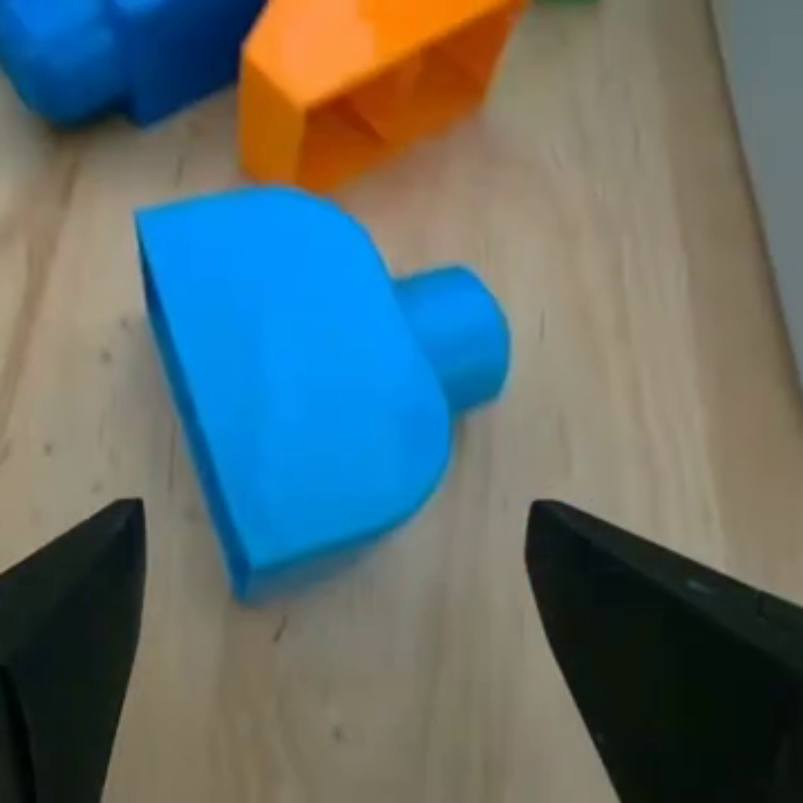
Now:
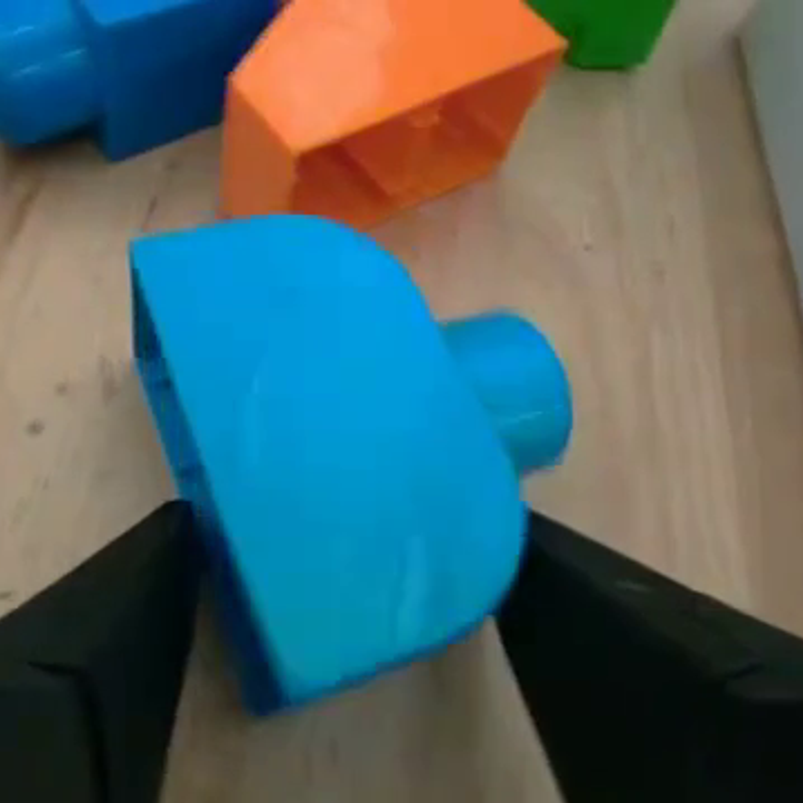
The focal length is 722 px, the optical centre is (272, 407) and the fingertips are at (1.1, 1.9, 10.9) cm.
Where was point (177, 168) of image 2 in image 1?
[199, 130]
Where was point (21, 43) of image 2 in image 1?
[57, 36]
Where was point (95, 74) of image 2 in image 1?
[121, 56]
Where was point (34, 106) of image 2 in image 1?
[71, 89]
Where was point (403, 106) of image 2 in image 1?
[391, 58]
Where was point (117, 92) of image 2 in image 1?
[142, 69]
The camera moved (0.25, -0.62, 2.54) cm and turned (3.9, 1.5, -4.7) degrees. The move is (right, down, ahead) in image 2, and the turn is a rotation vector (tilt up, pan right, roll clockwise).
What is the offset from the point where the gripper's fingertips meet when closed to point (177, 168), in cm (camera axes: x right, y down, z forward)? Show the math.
Same point in image 1: (199, 130)
Lens distortion: small
With the camera's turn undone = (199, 130) rotated by (-3.9, -1.5, 4.7) degrees = (202, 179)
Shift in x = 202 − 177 = 25 px
Pixels from centre = 202 − 272 = -70 px
Depth = (focal length × move right − pixels from centre × move ahead) / shift = (722 × 0.25 − (-70) × 2.54) / 25 = (180.5 − (-177.8)) / 25 = 358.3 / 25 = 14.3 cm
Right of the camera = (x − centre x) × depth / focal length = (177 − 272) × 14.3 / 722 = -1.9 cm
Down from the camera = (y − centre y) × depth / focal length = (168 − 407) × 14.3 / 722 = -4.7 cm
Offset = (right, down, depth) − fingertips = (-1.9, -4.7, 14.3) − (1.1, 1.9, 10.9) = (-3.0, -6.6, 3.4) cm
Between the fingers? no
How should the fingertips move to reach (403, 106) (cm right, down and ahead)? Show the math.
Same point in image 1: (391, 58)
Lens distortion: small
With the camera's turn undone = (391, 58) rotated by (-3.9, -1.5, 4.7) degrees = (394, 128)
Shift in y = 128 − 106 = 22 px
Pixels from centre = 128 − 407 = -279 px
Depth = (focal length × move down − pixels from centre × move ahead) / shift = (722 × (-0.62) − (-279) × 2.54) / 22 = (-447.64 − (-708.66)) / 22 = 261.02 / 22 = 11.9 cm
Right of the camera = (x − centre x) × depth / focal length = (403 − 272) × 11.9 / 722 = 2.2 cm
Down from the camera = (y − centre y) × depth / focal length = (106 − 407) × 11.9 / 722 = -5.0 cm
Offset = (right, down, depth) − fingertips = (2.2, -5.0, 11.9) − (1.1, 1.9, 10.9) = (1.1, -6.9, 1.0) cm
Between the fingers? no
